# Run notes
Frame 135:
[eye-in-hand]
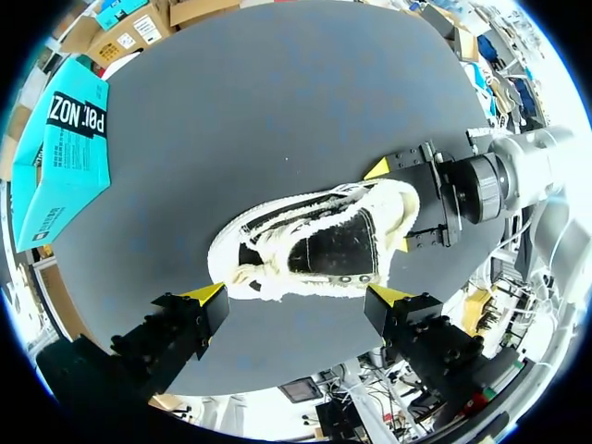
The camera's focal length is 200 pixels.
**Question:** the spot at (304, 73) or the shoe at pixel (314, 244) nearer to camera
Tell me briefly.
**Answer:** It looks like the shoe at pixel (314, 244) is nearer.

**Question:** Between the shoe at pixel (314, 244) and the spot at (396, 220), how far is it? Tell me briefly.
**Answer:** They're about 13.2 cm apart.

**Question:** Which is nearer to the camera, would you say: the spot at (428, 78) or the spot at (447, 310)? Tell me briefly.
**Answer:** The spot at (428, 78).

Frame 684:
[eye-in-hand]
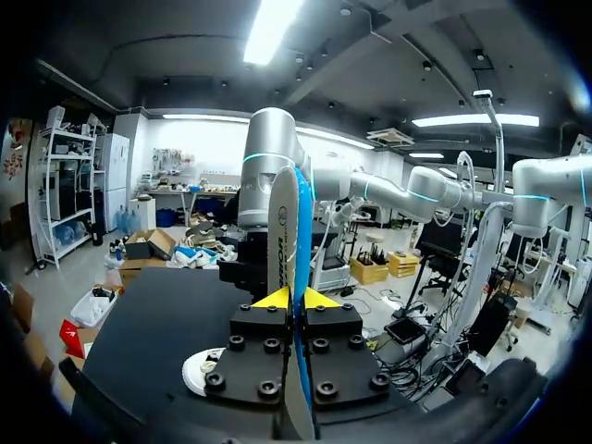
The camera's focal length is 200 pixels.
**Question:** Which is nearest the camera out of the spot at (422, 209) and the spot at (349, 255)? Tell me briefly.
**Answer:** The spot at (422, 209) is in front.

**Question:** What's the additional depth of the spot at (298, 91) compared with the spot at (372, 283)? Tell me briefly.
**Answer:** The spot at (298, 91) is farther by 104.7 cm.

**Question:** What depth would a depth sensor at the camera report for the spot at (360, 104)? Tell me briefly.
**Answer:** 420.8 cm.

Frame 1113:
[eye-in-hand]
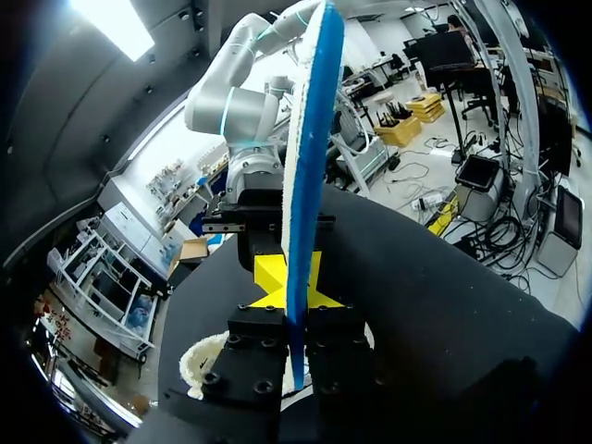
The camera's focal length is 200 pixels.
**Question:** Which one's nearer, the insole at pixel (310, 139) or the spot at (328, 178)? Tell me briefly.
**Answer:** The closer one is the insole at pixel (310, 139).

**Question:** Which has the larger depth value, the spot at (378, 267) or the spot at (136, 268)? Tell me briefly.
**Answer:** The spot at (136, 268) is further away.

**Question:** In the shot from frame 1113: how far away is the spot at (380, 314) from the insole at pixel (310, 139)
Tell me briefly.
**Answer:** Looks like 21.4 cm.

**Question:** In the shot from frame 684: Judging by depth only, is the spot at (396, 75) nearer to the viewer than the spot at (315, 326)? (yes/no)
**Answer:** No.

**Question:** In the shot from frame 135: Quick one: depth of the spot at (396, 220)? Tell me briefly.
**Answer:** Maybe 23.1 cm.

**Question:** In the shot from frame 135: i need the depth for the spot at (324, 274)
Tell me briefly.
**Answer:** 16.5 cm.

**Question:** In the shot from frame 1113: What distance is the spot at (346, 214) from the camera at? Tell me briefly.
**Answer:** 35.8 cm, roughly.

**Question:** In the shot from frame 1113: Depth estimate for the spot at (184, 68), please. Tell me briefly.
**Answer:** 270.4 cm, roughly.

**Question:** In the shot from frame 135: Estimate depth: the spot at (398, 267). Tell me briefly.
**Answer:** Close to 27.0 cm.

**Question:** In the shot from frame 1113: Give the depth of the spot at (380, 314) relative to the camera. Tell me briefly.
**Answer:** Somewhere near 19.1 cm.

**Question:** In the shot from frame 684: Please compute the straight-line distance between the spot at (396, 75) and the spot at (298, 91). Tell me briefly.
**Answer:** That's roughly 196.9 cm.

